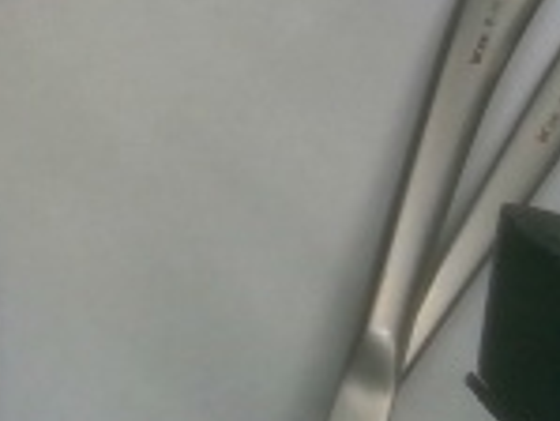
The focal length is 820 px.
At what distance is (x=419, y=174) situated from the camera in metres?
0.18

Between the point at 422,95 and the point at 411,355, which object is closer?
the point at 411,355

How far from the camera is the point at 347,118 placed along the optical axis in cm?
19.1

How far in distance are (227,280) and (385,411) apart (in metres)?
0.04

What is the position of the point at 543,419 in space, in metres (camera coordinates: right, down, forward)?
(0.027, 0.022, 0.090)

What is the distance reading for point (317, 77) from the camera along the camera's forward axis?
0.632 feet

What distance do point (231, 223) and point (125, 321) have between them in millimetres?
31

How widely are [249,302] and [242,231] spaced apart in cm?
1.6

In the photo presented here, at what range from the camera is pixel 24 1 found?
0.626 feet

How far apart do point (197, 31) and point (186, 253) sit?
5.4cm

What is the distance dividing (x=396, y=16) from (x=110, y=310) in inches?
3.77

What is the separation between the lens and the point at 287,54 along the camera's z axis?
0.19 m

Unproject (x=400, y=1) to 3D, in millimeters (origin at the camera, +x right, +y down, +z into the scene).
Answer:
(28, -50, 200)

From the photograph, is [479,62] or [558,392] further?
[479,62]

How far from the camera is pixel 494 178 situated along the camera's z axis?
7.44 inches

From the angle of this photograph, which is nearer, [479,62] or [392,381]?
[392,381]

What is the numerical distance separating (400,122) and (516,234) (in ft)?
0.33

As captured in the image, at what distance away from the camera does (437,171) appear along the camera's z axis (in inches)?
7.18

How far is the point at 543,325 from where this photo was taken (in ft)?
0.29

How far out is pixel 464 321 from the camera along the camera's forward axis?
0.594 ft

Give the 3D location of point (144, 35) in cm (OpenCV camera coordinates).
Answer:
(-3.2, -4.2, 19.1)

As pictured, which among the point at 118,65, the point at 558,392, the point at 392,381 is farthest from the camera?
the point at 118,65

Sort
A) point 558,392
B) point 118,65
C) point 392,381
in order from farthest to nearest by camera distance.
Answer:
point 118,65 → point 392,381 → point 558,392
